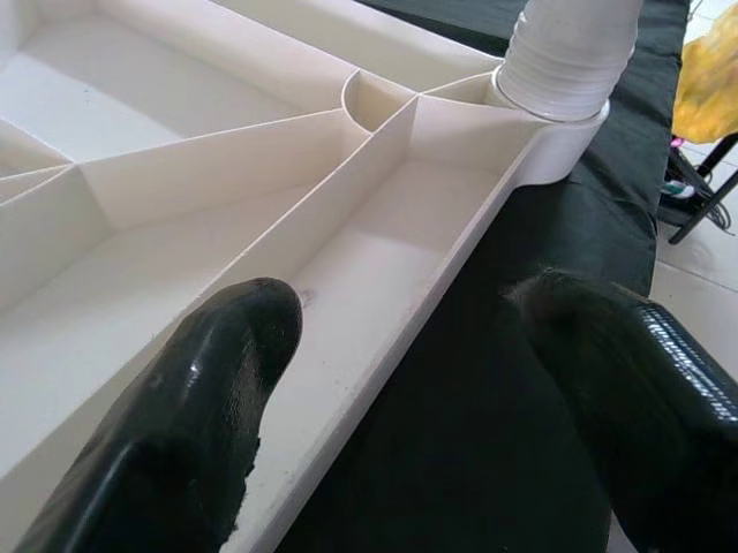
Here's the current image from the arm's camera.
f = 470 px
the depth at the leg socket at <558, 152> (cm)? Roughly 24.8 centimetres.
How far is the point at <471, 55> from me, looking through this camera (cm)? Roughly 27.6 centimetres.
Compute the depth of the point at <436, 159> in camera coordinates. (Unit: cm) Roughly 25.9 centimetres.
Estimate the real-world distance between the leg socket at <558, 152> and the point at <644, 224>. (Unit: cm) Roughly 6.3 centimetres.
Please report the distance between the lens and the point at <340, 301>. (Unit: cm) Roughly 19.4 centimetres.
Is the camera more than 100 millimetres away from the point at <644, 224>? Yes.
